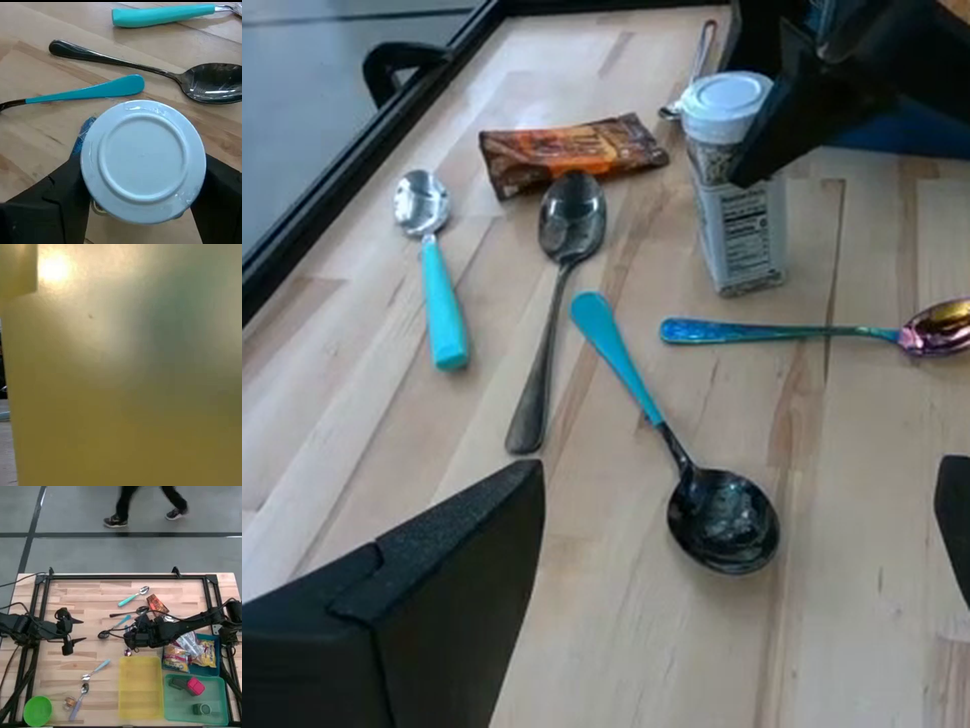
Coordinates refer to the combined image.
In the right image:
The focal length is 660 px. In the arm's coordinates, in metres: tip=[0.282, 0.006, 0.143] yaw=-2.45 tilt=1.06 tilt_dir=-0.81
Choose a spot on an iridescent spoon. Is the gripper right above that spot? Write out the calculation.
Iridescent spoon: pixel (860, 330)
Spot straight below the gripper: (773, 716)
Gap right in the image ≈ 0.060 m
Gap up in the image ≈ 0.176 m
Image right, in the arm's axes = (cos(yaw), sin(yaw)) = (cos(-2.45), sin(-2.45)) = (-0.770, -0.638)
Image up, in the arm's axes = (-sin(yaw), cos(yaw)) = (0.638, -0.770)
Move = gap right × image right + gap up × image up = 0.060 × (-0.770, -0.638) + 0.176 × (0.638, -0.770) = (0.066, -0.174) m
Goal = tip + move = (0.282, 0.006) + (0.066, -0.174) = (0.348, -0.168) m
Length of the move = √(0.066² + (-0.174)²) = 0.186 m
Lined up (within 0.02 m)? 0.186 ≥ 0.02, so no
